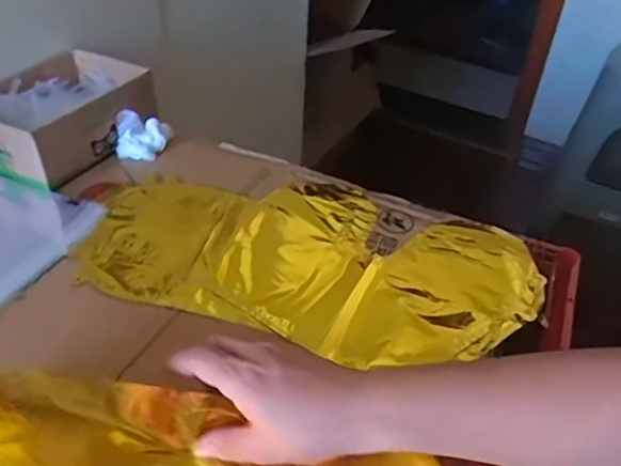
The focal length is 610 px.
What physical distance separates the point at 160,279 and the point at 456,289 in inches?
10.67

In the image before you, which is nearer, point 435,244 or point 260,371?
point 260,371

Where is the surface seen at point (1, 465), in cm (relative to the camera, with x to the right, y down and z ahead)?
(-18.1, 13.6, 35.5)

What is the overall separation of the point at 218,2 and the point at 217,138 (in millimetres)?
292

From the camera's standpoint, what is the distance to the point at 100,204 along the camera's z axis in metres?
0.623

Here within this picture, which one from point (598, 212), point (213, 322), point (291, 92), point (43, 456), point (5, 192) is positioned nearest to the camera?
point (43, 456)

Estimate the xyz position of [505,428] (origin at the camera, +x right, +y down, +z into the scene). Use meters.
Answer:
(0.118, 0.118, 0.368)

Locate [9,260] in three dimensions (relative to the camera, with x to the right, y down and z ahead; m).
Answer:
(-0.352, 0.032, 0.707)

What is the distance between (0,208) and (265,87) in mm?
766

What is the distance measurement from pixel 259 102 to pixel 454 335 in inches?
37.69

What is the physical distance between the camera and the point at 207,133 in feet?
4.383

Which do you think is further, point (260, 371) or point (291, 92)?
point (291, 92)

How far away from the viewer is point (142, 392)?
1.279 feet

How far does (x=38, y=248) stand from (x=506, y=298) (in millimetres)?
530

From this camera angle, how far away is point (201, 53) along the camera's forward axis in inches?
48.47

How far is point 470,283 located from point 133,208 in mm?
341

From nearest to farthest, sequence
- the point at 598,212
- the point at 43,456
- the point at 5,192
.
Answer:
the point at 43,456 < the point at 5,192 < the point at 598,212

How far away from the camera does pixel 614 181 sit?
1911mm

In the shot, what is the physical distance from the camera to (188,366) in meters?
0.404

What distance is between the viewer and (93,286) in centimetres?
52.8

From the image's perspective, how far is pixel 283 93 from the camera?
4.555 ft

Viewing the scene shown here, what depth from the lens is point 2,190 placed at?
27.02 inches

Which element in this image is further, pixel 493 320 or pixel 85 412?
pixel 493 320
